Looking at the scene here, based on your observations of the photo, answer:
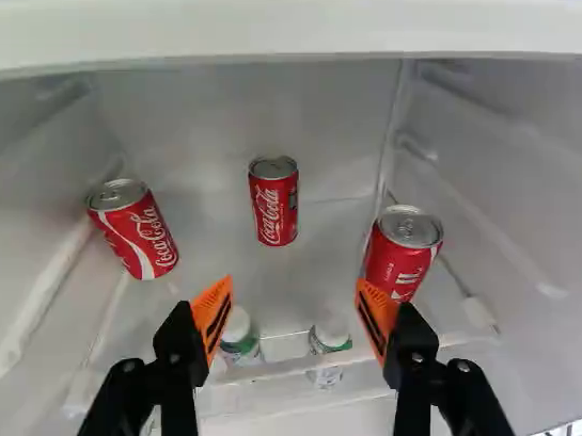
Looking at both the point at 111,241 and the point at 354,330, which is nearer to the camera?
the point at 111,241

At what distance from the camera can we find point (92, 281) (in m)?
0.250

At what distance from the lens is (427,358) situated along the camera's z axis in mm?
113

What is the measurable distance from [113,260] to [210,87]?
23.1cm

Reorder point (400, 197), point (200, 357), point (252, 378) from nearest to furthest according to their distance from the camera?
point (200, 357) → point (252, 378) → point (400, 197)

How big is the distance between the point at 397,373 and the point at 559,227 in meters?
0.180

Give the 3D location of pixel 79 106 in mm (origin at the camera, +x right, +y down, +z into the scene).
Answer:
(-215, -113, 269)

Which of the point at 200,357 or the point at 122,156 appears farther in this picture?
the point at 122,156

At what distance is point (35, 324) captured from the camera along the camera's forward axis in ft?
0.587

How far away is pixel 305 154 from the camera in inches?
15.23

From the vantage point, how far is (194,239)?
0.421 metres

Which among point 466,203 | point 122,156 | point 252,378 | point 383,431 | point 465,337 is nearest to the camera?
point 252,378

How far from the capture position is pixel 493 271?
0.801 ft

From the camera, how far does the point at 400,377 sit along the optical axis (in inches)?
4.17

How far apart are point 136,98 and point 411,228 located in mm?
334

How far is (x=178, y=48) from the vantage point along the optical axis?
7.6 centimetres

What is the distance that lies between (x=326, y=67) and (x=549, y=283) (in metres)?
0.312

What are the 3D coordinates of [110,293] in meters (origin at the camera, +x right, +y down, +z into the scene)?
(-0.199, 0.084, 0.274)

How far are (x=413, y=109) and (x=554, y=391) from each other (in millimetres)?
332

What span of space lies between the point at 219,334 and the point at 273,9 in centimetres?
16.2

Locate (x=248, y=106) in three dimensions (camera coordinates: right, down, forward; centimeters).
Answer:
(-5.4, -14.0, 33.7)

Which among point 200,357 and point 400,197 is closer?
point 200,357

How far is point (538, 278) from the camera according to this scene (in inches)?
7.94
